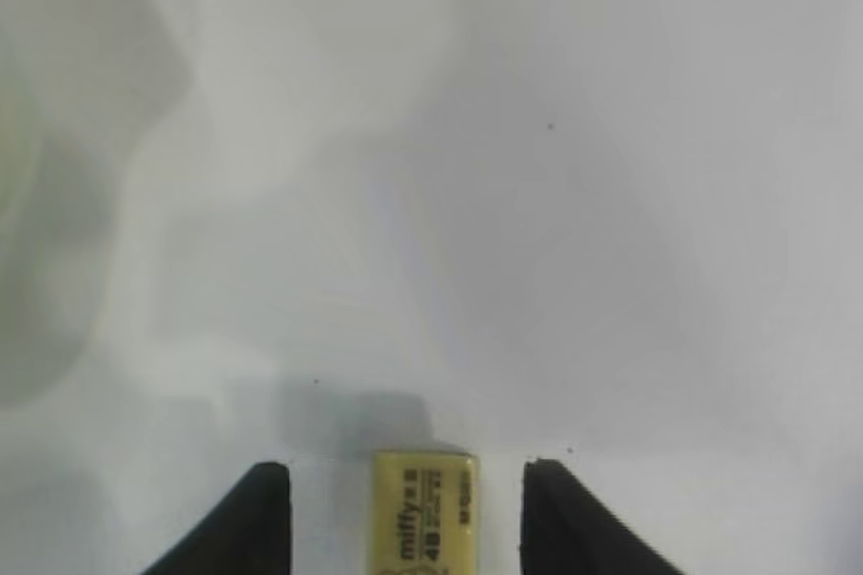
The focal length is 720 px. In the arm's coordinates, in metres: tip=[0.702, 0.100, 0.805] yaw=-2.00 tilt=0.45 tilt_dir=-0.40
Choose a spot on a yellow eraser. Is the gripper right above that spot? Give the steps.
Yellow eraser: pixel (426, 552)
Where the gripper would land: (407, 491)
Offset right in the image ≈ 0.004 m
Offset up in the image ≈ -0.011 m
Image right, in the arm's axes = (cos(yaw), sin(yaw)) = (cos(-2.00), sin(-2.00)) = (-0.416, -0.909)
Image up, in the arm's axes = (-sin(yaw), cos(yaw)) = (0.909, -0.416)
Move = offset right · image right + offset up · image up = 0.004 · (-0.416, -0.909) + (-0.011) · (0.909, -0.416) = (-0.012, 0.001) m
New position = tip + move = (0.702, 0.100) + (-0.012, 0.001) = (0.690, 0.101) m
Length of the move = √((-0.012)² + 0.001²) = 0.012 m
Lined up (within 0.02 m)? 0.012 < 0.02, so yes
